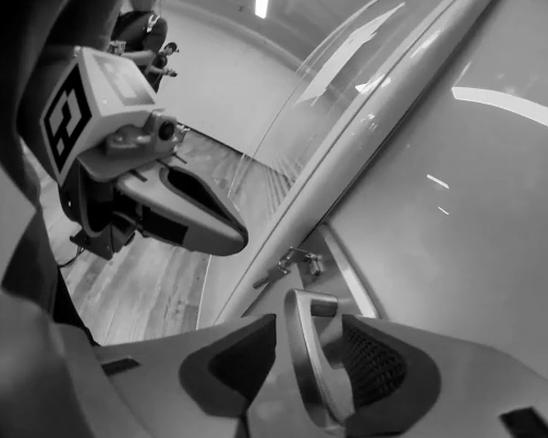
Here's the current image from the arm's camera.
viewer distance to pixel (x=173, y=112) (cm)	349.1
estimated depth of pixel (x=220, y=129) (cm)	369.1
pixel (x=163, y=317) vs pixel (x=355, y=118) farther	pixel (x=163, y=317)
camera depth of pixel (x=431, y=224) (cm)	10.2
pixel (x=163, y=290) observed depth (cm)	106.1
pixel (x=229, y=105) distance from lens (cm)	334.9
